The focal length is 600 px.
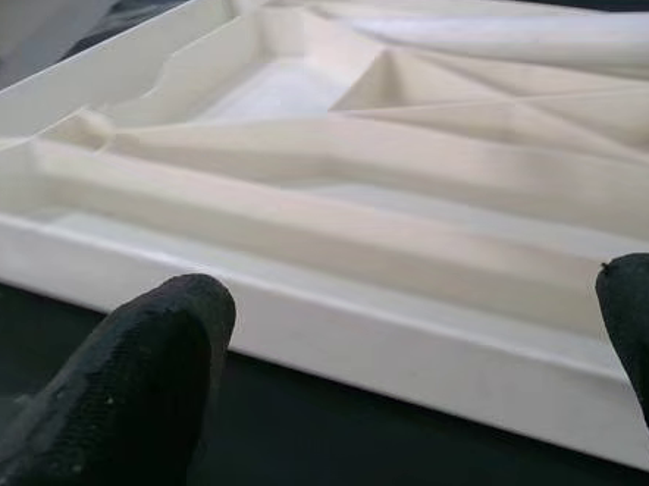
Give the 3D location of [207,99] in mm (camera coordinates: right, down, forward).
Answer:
(-67, -83, 351)

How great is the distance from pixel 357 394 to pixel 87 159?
14.1cm

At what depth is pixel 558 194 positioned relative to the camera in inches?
9.00

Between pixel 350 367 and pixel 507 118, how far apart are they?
5.74 inches

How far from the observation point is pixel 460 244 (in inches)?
7.60

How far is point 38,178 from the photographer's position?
257mm

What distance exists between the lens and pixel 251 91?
35.7cm

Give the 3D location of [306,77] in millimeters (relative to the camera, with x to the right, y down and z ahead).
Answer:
(-11, -103, 373)

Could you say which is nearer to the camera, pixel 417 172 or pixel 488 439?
pixel 488 439

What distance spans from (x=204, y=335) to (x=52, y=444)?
2.8 cm

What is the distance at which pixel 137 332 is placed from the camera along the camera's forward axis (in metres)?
0.076

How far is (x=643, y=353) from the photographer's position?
0.081m

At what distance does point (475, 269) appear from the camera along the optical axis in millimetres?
196

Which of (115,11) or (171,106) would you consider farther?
(115,11)

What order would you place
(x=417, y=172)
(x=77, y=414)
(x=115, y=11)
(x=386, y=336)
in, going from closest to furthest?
(x=77, y=414) → (x=386, y=336) → (x=417, y=172) → (x=115, y=11)

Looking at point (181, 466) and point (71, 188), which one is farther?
point (71, 188)

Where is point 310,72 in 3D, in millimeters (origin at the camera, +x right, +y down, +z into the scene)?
(-9, -108, 380)

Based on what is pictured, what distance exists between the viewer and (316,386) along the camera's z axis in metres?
0.194

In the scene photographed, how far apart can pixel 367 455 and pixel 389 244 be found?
0.223ft

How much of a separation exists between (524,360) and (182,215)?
142 millimetres

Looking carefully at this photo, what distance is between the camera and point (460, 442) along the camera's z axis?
178 mm

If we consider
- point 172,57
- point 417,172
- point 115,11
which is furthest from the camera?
point 115,11

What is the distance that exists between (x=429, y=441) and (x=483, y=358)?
0.125ft
